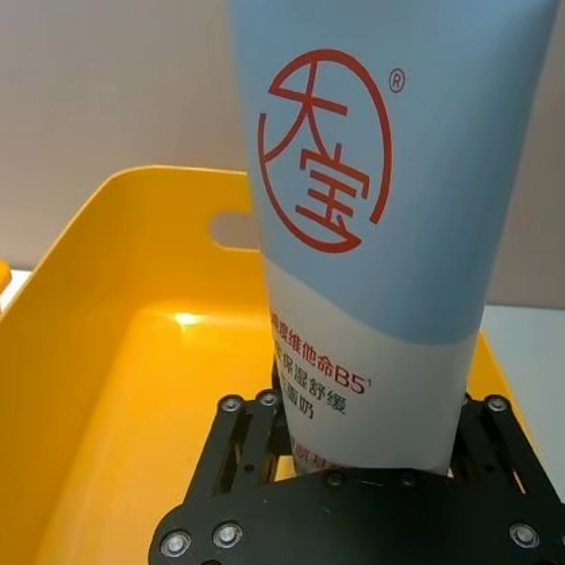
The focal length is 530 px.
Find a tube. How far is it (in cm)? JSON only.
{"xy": [389, 47], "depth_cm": 7.0}
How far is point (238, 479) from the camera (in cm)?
12.9
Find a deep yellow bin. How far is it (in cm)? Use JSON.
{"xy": [47, 467], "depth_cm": 25.5}
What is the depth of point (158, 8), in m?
0.331
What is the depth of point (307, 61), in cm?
7.6
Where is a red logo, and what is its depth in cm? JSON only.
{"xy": [342, 189], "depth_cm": 8.3}
